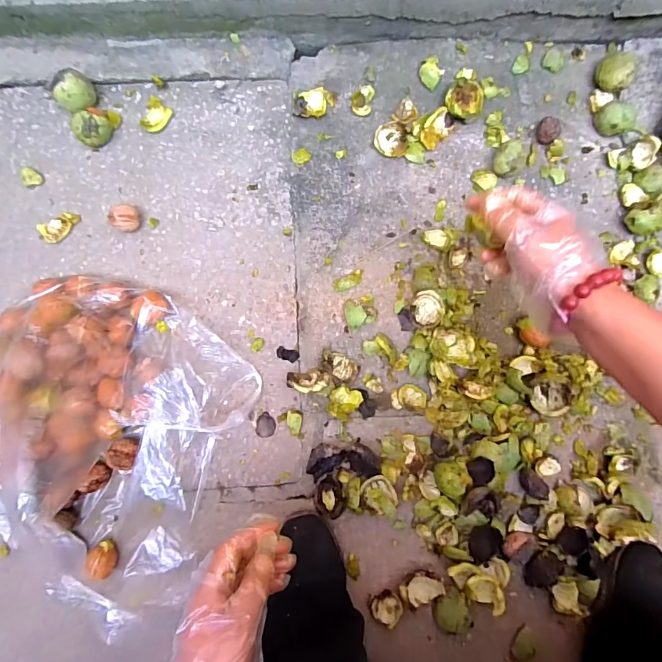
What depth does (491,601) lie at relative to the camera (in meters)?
0.521

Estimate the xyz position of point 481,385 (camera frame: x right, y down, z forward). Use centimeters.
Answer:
(20.6, 7.4, 56.1)

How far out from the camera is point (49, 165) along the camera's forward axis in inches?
22.29

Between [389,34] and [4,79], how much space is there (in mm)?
518

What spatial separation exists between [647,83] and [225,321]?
693 millimetres

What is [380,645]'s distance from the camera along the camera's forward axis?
0.519 metres

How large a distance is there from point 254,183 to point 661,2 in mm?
569

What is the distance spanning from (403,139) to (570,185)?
25.4cm

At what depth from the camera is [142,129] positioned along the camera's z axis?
1.871ft

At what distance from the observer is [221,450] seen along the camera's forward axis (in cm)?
53.7

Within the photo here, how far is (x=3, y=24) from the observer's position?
0.533 metres

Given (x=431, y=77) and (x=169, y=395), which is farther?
(x=431, y=77)

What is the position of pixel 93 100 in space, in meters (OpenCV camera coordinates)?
(-0.309, -0.301, 0.553)

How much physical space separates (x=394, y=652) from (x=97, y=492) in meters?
0.429

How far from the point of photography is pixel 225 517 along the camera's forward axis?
1.756ft

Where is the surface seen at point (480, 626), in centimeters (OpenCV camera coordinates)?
(19.6, 38.5, 53.3)

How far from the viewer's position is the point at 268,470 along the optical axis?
53.5 cm

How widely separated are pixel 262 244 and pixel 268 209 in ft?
0.160

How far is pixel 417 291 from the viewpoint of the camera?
56.4 centimetres

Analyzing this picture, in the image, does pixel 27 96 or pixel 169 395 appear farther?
pixel 27 96
